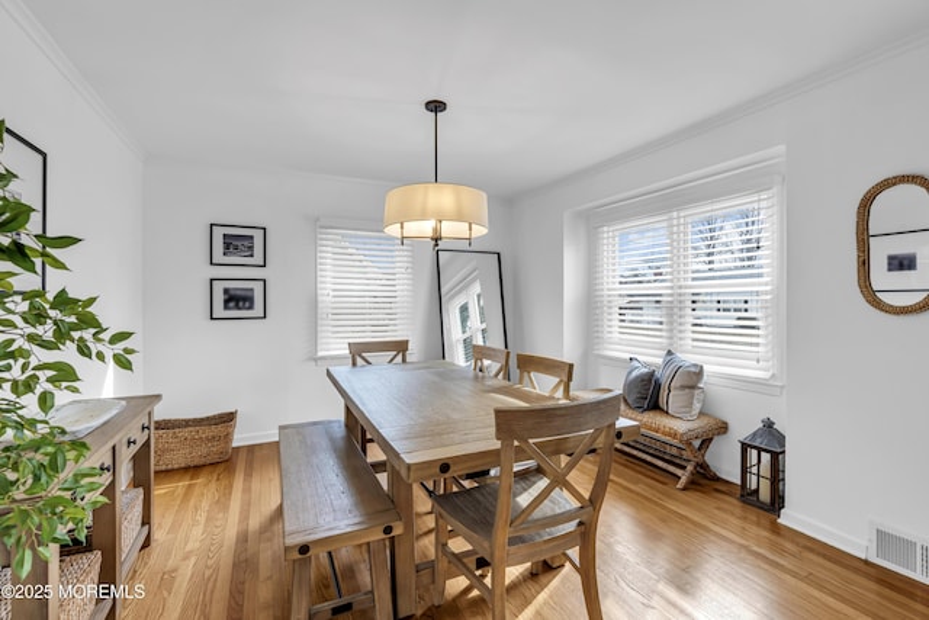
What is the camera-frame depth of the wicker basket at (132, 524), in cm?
216.6
